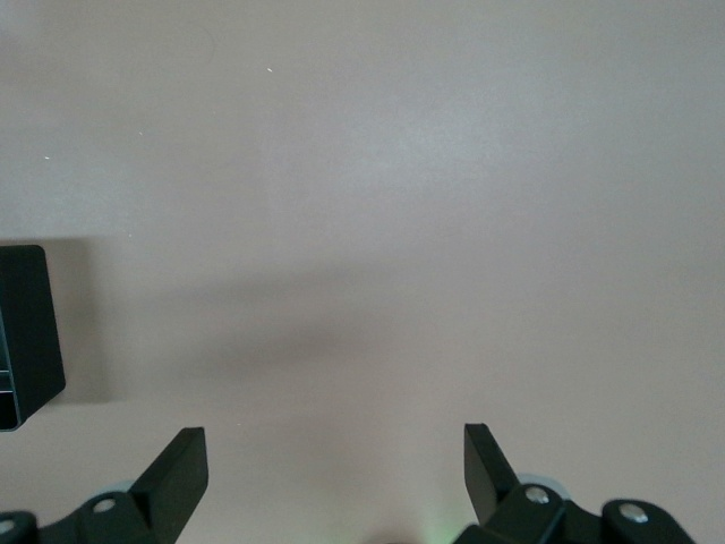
1. Tell me how far into the scene the point at (x=458, y=333) sits, measured from the camera. Measure in millimeters. Reply in plain English.
Estimated at 639 mm.
2. Tell me how far into the scene the box located at (x=26, y=334) sits, measured from the camera. Measure in millimeters. Reply in plain English.
Estimated at 576 mm.
3. Tell me how far into the scene the point at (x=463, y=101) sits, measured from the camera. Measure in millimeters. Reply in plain English.
Estimated at 583 mm.
4. Tell me how far into the scene the point at (x=495, y=416) sits, measured from the camera. Measure in millimeters. Reply in plain English.
Estimated at 660 mm.
5. Tell me how far into the scene the point at (x=658, y=54) sits, measured from the camera. Measure in millimeters. Reply in plain English.
Estimated at 570 mm.
6. Tell me how far into the scene the point at (x=367, y=207) sits, measured from the camera. Measure in millimeters. Reply in plain English.
Estimated at 610 mm.
7. Along the viewing direction, how far away is the point at (x=250, y=472) (millimeters)? Reply in plain English.
Its depth is about 682 mm.
8. How far is the point at (x=111, y=462) from where the picture was taken (millimeters)? Reply in plain English.
That's 683 mm.
